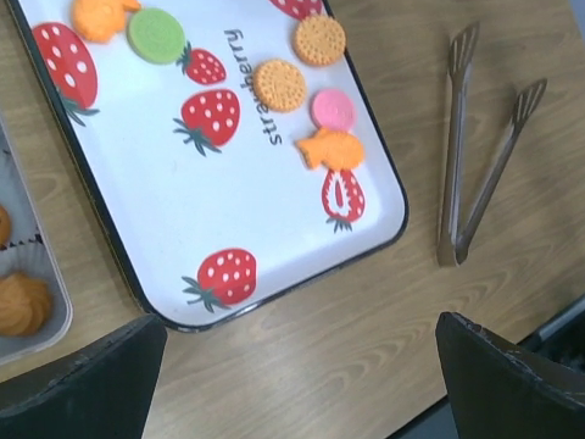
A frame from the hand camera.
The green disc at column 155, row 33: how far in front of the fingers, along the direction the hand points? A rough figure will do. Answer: 30 centimetres
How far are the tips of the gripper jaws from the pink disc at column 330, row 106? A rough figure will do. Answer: 34 centimetres
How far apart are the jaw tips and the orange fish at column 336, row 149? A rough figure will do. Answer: 31 centimetres
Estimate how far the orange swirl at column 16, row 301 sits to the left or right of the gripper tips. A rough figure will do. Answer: 18 centimetres to the left
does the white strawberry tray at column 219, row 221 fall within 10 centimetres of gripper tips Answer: No
